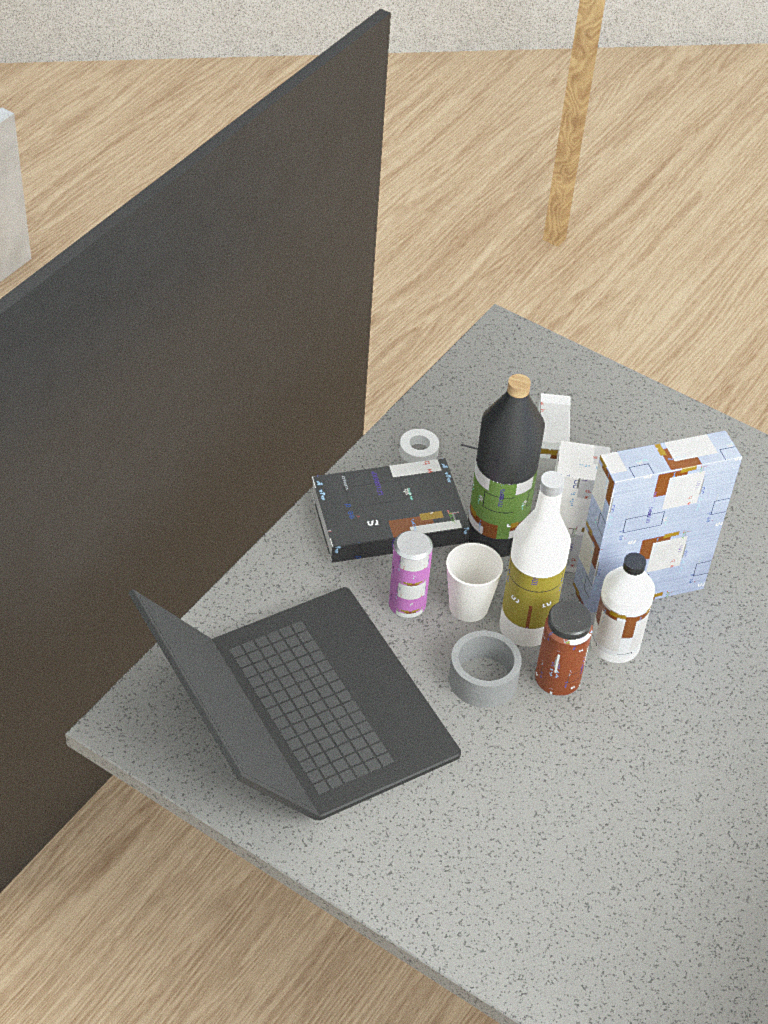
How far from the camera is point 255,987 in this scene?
2881 mm

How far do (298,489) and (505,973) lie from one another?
1.304 m

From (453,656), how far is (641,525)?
1.019ft

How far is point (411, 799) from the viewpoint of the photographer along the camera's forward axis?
2.295 m

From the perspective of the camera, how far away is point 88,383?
2464 mm

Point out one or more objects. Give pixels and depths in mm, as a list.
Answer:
- bottle [623,610]: 2379 mm

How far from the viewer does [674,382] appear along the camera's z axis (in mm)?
3900

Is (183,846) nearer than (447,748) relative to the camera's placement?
No

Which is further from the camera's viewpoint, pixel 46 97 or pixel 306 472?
pixel 46 97

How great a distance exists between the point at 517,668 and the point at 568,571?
237 mm

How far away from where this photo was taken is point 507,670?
2443 millimetres

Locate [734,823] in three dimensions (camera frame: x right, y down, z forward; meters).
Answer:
(0.454, 0.404, 2.297)

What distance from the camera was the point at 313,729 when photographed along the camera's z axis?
2.345m

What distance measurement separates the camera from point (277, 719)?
2.352 metres

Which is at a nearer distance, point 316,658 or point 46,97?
point 316,658

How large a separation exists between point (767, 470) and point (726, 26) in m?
2.410

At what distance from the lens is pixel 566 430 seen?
264.2 centimetres

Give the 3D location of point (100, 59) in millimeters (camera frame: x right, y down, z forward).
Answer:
(-735, -1174, 4598)
